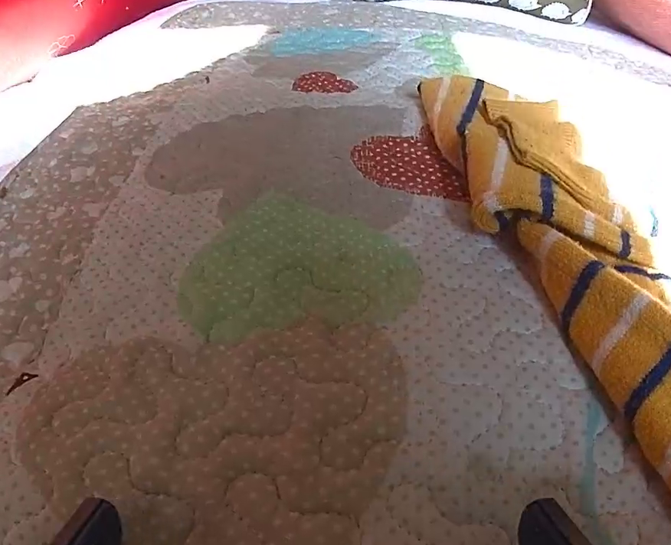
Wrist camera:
Q1. Determine whether pixel [136, 512] or pixel [91, 321] is closer to the camera.
A1. Pixel [136, 512].

Q2. Determine whether pixel [93, 540] or pixel [283, 497] is closer to the camera.
A2. Pixel [93, 540].

Q3. Determine whether pixel [273, 8] or pixel [364, 518] is closer to the camera.
A3. Pixel [364, 518].

Q4. Depth estimate for pixel [35, 375], please.
A4. 147 millimeters.

